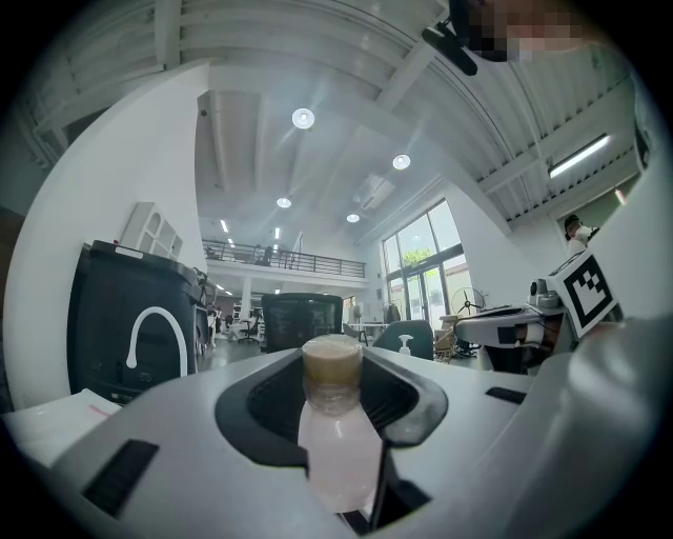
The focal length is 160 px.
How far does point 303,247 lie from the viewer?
22.986 feet

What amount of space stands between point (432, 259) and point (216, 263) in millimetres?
7323

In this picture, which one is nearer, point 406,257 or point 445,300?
point 445,300

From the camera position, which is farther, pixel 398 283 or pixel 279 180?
pixel 398 283

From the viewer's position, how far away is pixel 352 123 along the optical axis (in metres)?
3.480

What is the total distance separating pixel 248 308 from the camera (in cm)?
493.5

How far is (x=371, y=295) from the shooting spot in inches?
265.82

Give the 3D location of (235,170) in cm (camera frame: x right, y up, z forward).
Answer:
(-350.6, 351.3, 450.1)

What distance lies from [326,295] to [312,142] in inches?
201.57

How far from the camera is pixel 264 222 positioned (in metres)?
6.499

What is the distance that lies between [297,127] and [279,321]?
530.6 centimetres

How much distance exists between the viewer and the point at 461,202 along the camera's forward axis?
358.8cm

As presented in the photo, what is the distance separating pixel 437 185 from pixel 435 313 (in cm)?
413.2

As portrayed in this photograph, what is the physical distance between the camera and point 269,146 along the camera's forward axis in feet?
13.435

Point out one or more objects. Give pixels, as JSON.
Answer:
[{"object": "bottle", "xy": [338, 446]}]

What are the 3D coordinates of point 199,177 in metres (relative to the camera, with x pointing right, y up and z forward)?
(-4.818, 3.290, 4.135)

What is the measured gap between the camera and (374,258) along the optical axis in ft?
22.737

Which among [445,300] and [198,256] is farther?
[445,300]
